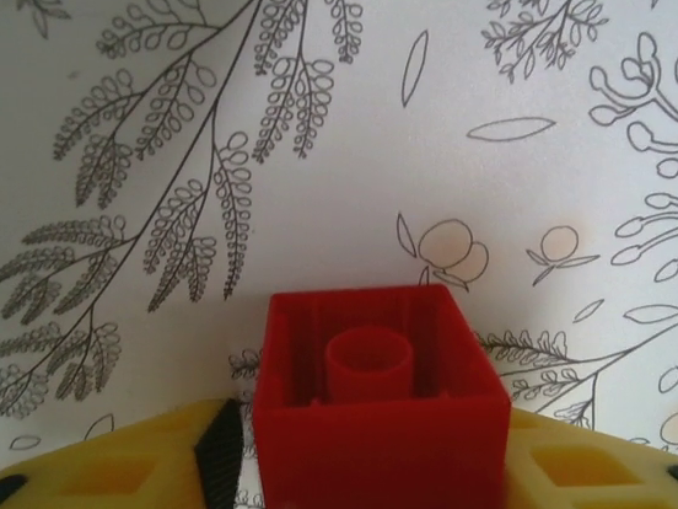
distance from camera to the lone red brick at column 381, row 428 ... 59 millimeters
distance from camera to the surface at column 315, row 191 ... 79 millimeters
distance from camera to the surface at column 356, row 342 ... 76 millimeters
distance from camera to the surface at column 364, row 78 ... 72 millimeters
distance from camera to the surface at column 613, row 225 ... 84 millimeters
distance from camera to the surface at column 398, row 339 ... 74 millimeters
